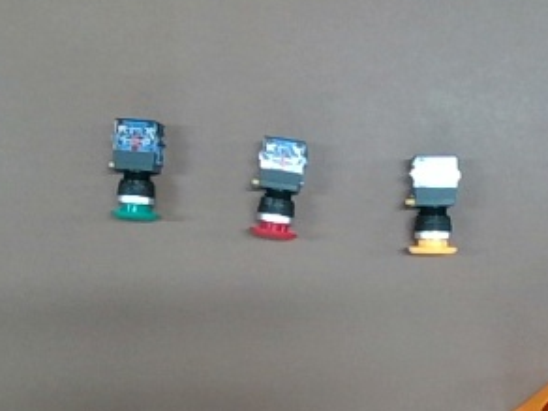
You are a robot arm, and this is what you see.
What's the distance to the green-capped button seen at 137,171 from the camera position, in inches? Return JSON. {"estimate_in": 23.3}
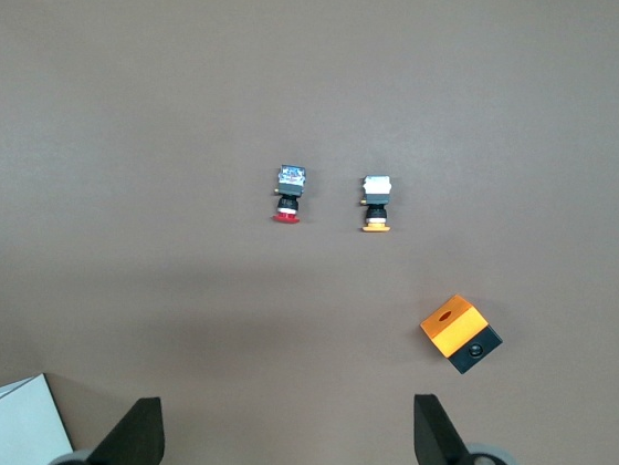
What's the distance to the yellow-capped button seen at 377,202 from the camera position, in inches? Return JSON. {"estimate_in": 23.7}
